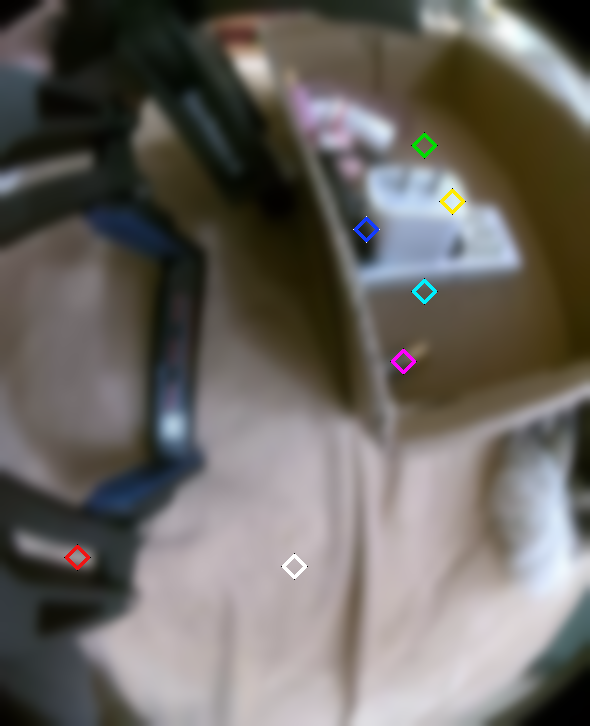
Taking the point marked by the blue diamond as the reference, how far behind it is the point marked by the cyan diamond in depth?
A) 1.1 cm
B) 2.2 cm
B

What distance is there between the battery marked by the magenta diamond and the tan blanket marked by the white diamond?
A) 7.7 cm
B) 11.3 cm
B

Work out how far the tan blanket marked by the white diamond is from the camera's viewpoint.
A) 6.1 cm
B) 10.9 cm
B

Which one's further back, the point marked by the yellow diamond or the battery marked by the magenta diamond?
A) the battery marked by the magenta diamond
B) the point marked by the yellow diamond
A

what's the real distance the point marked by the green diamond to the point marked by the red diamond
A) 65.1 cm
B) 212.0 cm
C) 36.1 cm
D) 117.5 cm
C

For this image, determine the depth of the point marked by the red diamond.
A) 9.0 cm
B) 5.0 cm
A

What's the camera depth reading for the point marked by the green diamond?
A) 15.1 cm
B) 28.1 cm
A

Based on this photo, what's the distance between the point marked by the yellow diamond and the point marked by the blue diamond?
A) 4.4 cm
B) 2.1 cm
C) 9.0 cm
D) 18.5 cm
A

